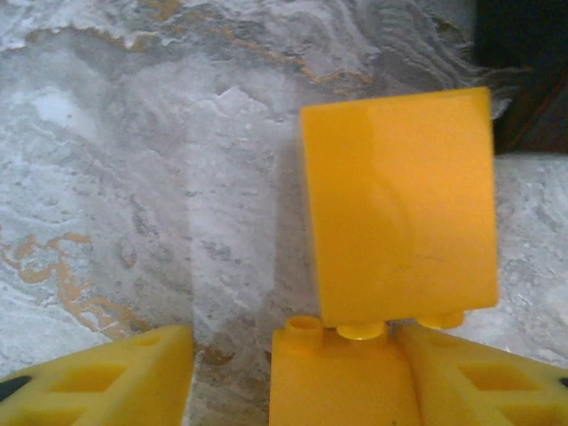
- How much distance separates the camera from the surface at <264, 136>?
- About 88 millimeters.
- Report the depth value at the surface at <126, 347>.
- About 76 millimeters.
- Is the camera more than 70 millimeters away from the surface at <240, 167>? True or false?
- True.
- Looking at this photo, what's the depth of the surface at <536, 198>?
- About 91 millimeters.
